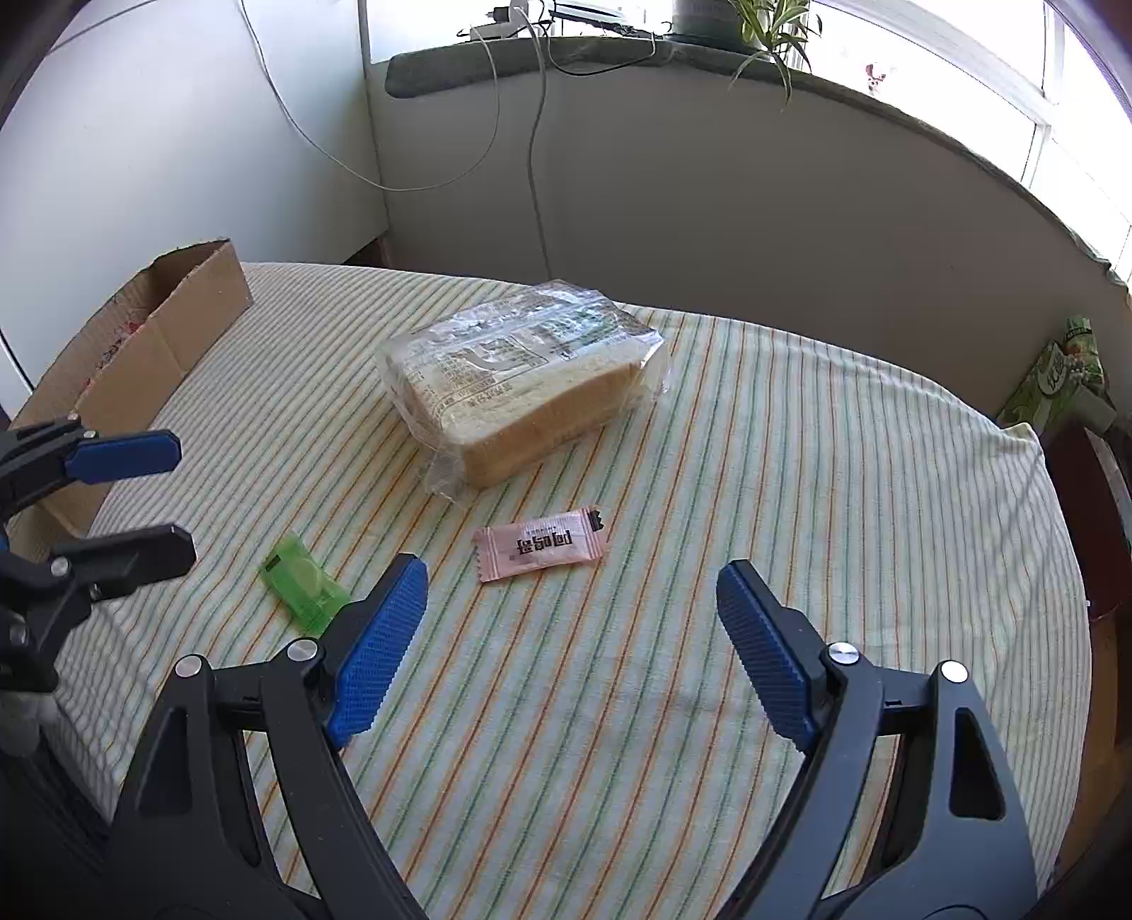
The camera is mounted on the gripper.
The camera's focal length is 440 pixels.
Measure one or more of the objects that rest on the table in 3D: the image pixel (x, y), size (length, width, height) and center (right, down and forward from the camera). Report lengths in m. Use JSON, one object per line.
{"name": "plastic-wrapped bread loaf", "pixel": [493, 388], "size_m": [0.109, 0.077, 0.039], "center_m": [-0.021, -0.039, 0.192]}

